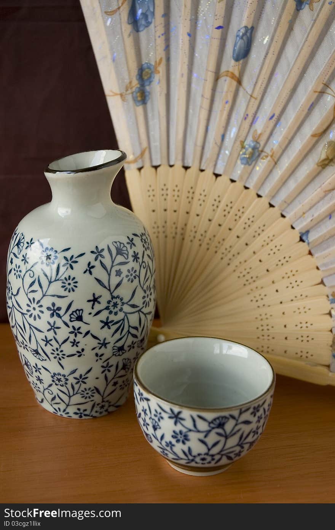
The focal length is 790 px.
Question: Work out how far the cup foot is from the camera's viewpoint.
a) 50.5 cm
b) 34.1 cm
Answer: b

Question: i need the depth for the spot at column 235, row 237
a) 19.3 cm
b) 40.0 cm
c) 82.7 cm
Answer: b

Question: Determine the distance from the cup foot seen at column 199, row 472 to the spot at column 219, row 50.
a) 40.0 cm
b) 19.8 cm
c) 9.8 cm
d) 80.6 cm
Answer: b

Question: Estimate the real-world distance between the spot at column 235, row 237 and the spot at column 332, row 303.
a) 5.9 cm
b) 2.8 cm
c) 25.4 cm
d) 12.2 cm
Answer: a

